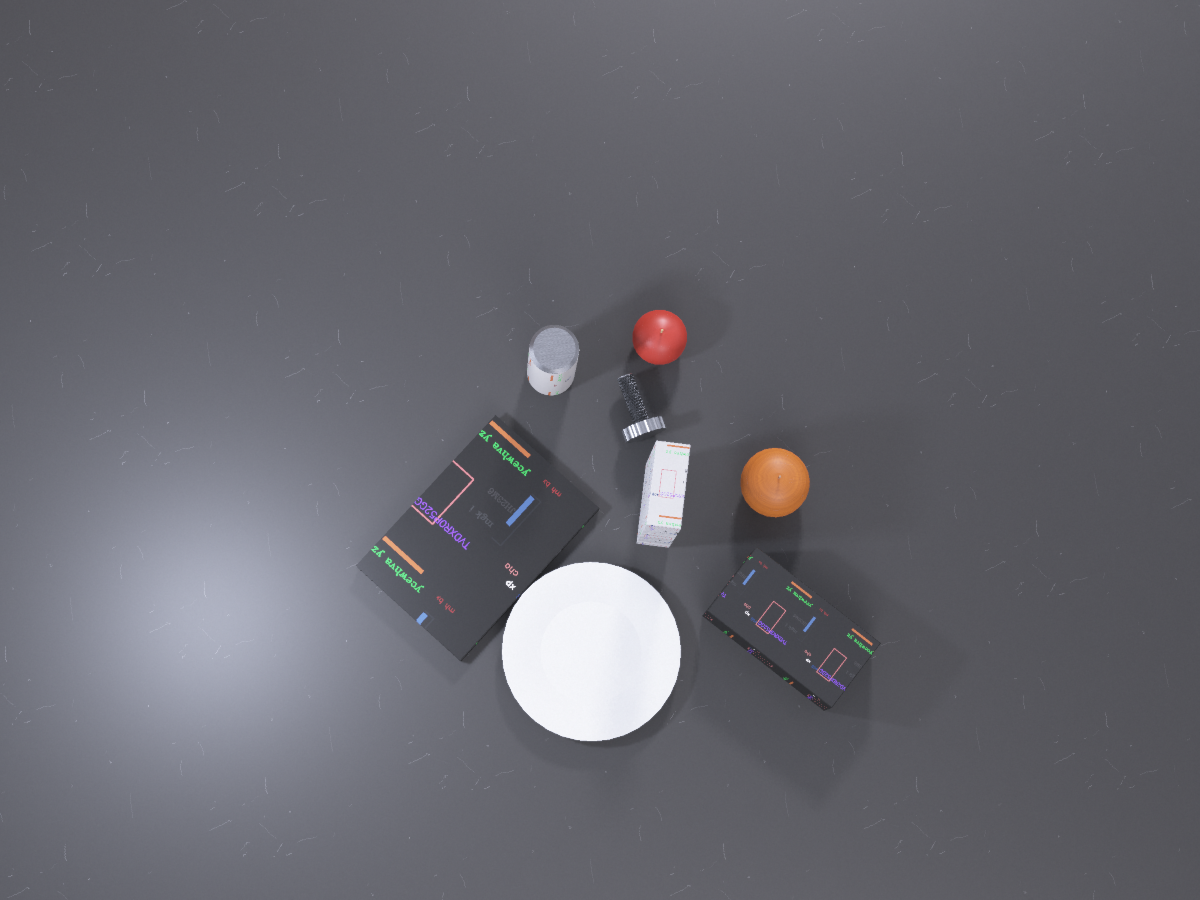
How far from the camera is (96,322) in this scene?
263.7cm

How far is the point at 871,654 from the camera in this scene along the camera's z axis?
100.70 inches

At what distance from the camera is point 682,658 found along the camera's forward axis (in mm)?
2609

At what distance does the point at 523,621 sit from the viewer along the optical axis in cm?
259.4

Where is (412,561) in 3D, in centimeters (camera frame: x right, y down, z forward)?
(-20.4, 12.1, 259.5)

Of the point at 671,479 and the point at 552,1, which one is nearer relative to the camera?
the point at 671,479

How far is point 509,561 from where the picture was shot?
2601 mm

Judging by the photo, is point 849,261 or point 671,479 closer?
point 671,479

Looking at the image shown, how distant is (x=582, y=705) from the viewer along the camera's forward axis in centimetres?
259.0

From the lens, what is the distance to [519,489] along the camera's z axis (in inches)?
102.91

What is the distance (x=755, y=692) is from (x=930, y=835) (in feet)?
0.802

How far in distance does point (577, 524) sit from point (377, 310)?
0.329 m

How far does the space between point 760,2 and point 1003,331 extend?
0.469m

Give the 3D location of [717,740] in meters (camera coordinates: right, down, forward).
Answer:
(0.128, 0.317, 2.597)

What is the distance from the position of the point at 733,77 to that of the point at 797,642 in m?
0.655

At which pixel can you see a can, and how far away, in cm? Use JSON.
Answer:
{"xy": [552, 359], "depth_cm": 251.9}

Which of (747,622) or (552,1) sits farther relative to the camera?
(552,1)

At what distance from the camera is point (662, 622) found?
102.35 inches

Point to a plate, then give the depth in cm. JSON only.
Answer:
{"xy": [591, 651], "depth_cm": 260.2}
